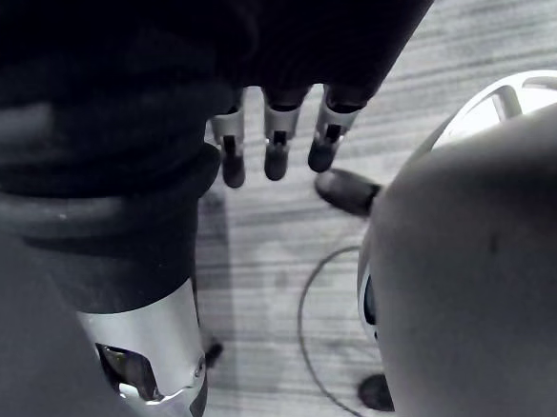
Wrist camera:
Question: Relative to the spot at (506, 149), how far back does the spot at (217, 290) sit? No need to be exact. Write numbers in words.
Answer: Five hundred eighty-nine millimetres

Question: how far away is the spot at (545, 175) from the camera in this shot
No need to be exact. Write numbers in words.
Answer: Seventy millimetres

Question: The spot at (299, 292) is how far from the camera? No need to be exact. Write numbers in words.
Answer: Six hundred twenty-four millimetres

